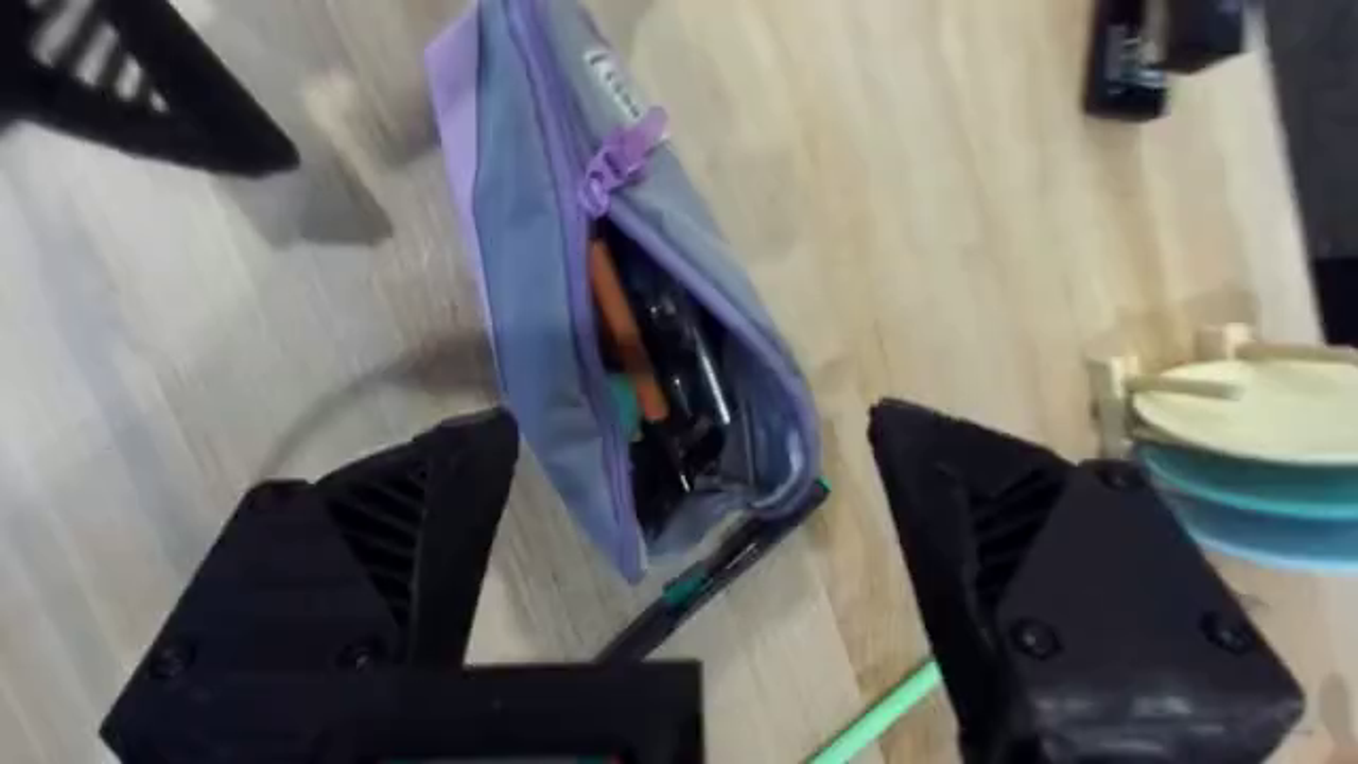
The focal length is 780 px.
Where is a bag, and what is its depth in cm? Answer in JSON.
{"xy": [567, 179], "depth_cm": 23.8}
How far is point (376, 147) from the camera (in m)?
0.313
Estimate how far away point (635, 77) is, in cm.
33.3
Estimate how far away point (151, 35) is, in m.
0.167
